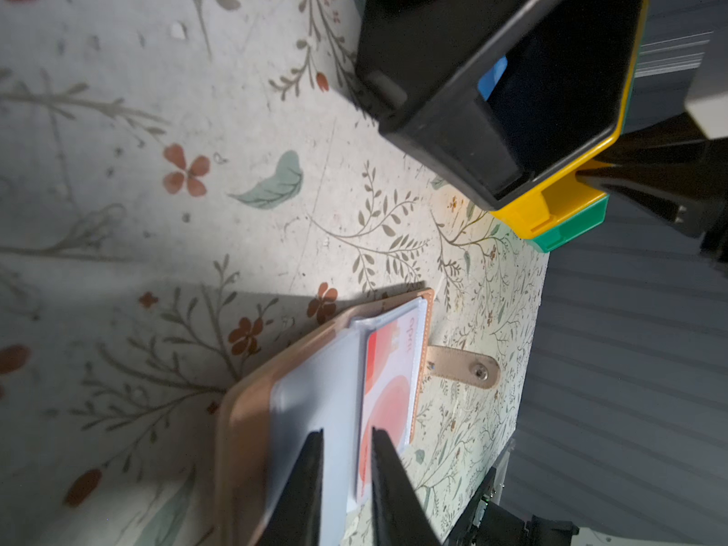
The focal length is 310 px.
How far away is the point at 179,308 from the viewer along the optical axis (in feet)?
0.26

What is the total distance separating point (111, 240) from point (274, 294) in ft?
0.16

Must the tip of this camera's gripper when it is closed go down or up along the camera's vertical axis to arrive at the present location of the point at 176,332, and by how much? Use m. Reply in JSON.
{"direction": "up", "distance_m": 0.035}

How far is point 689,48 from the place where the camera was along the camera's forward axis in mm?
568

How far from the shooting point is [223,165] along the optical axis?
82 mm

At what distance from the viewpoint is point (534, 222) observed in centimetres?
25.6

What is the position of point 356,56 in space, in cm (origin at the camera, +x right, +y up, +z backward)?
(-0.3, 7.7, -11.6)

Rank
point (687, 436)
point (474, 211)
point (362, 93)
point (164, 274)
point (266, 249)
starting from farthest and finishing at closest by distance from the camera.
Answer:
point (687, 436)
point (474, 211)
point (362, 93)
point (266, 249)
point (164, 274)

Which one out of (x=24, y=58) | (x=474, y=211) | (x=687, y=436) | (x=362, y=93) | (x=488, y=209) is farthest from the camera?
(x=687, y=436)

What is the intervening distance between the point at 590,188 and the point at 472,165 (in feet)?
0.56

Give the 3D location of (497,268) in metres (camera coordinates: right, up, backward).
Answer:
(0.143, 0.005, -0.339)

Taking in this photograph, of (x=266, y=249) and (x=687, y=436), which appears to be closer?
(x=266, y=249)

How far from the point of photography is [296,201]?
0.344 feet

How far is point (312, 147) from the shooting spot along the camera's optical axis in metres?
0.11

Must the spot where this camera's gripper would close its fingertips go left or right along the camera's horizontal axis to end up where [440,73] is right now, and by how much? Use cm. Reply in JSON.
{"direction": "right", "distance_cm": 2.7}

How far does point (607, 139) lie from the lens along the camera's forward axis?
0.16 meters

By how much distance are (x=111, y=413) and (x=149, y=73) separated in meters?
0.07

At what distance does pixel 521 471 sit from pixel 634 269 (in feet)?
1.49

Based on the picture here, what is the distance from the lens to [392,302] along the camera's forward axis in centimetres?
16.0

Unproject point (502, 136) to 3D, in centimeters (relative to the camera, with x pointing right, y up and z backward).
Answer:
(5.6, 5.2, -12.9)

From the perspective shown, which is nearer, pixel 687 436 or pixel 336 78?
pixel 336 78

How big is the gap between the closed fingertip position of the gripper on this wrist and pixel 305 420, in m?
0.01

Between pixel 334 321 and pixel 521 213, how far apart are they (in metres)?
0.17

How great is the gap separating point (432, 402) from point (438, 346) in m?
0.06

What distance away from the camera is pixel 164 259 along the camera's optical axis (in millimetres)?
74

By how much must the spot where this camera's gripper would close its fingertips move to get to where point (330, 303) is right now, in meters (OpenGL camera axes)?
(-0.009, 0.038, -0.033)

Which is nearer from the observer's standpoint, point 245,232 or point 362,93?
point 245,232
